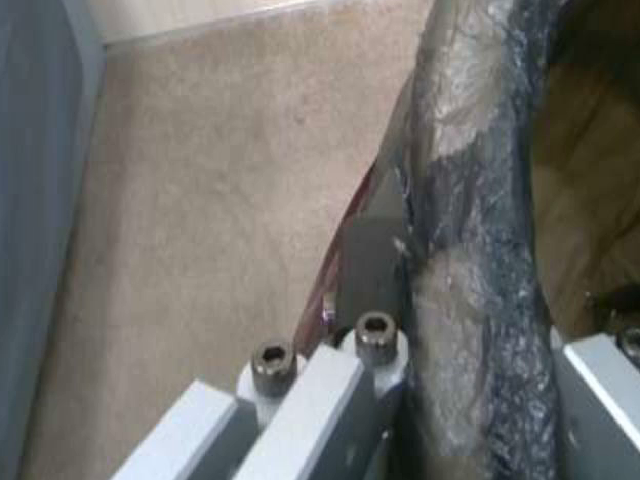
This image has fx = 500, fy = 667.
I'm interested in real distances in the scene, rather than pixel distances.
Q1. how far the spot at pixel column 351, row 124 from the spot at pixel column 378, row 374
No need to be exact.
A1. Looks like 61 centimetres.

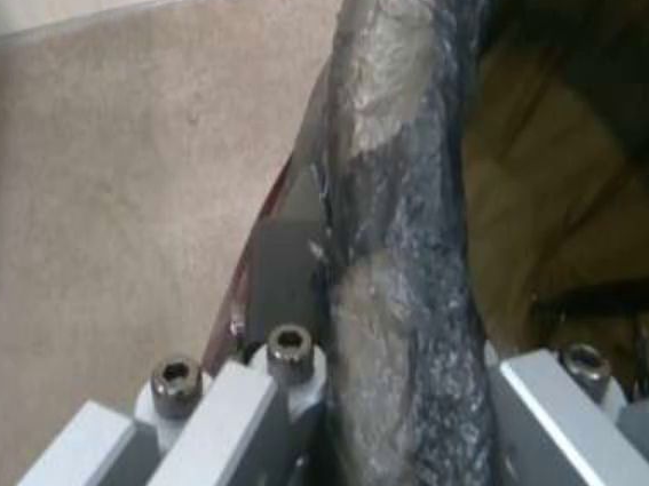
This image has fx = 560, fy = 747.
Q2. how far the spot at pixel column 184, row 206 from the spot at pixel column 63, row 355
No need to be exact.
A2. Looks like 18 centimetres.

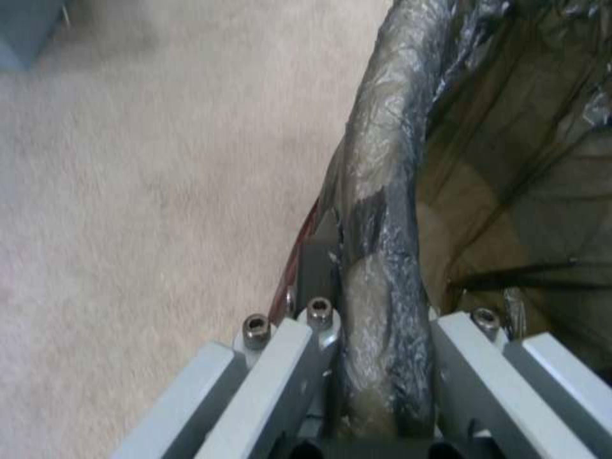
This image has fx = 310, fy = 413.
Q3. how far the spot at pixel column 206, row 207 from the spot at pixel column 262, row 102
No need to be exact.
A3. Looks like 13 centimetres.

